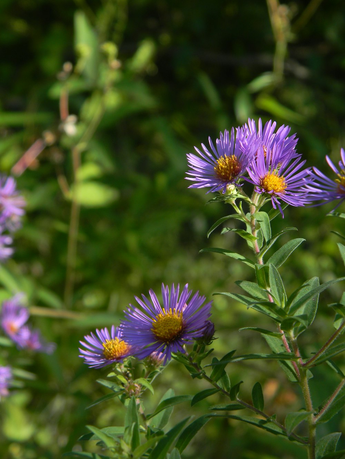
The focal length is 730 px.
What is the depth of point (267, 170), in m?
0.32
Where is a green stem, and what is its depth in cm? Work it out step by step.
Position in the image: (243, 402)
Edges: (188, 359), (307, 444)
Apparent size = sqrt((307 - 188)^2 + (444 - 359)^2) = 146 px
Physical size: about 6.1 cm
Distance from the camera = focal length * physical size / apparent size = 730 * 6.1 / 146 = 30.5 cm
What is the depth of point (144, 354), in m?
0.31
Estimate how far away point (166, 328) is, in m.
0.31
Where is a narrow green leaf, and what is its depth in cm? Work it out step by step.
Position in the image: (229, 254)
Edges: (201, 249), (254, 263)
Apparent size = sqrt((254 - 201)^2 + (263 - 249)^2) = 55 px
Physical size: about 2.3 cm
Distance from the camera = focal length * physical size / apparent size = 730 * 2.3 / 55 = 30.5 cm
